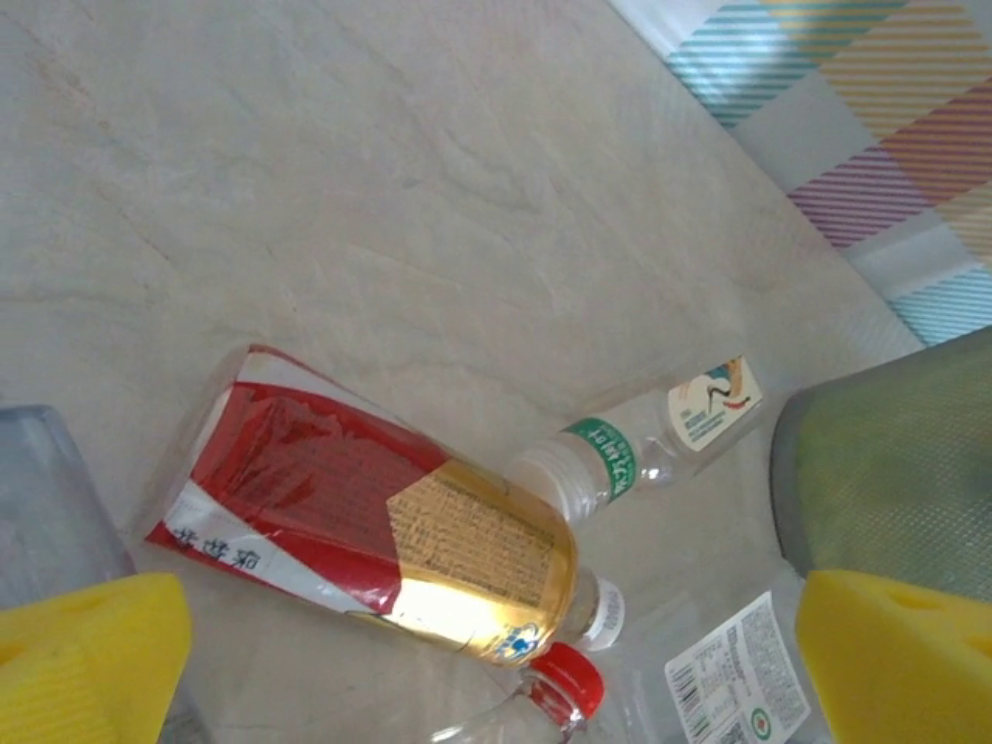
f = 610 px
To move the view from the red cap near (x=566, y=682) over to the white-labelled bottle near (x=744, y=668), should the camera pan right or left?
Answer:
Right.
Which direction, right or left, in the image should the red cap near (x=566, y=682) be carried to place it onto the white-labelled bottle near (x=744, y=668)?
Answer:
Right.
